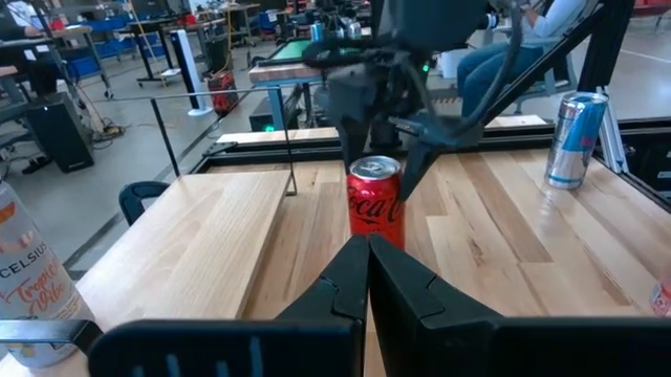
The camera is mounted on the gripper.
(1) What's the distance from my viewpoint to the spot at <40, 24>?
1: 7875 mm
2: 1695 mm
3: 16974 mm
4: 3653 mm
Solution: 4
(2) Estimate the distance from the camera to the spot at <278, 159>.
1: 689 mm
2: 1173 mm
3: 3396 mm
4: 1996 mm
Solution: 1
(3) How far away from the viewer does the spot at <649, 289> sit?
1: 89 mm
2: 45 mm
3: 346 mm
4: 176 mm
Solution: 3
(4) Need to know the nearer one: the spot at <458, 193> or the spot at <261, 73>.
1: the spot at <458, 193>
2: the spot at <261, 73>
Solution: 1
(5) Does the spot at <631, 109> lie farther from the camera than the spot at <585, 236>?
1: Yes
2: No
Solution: 1
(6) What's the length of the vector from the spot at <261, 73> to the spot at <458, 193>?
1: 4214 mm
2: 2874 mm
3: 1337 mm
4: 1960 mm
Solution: 3
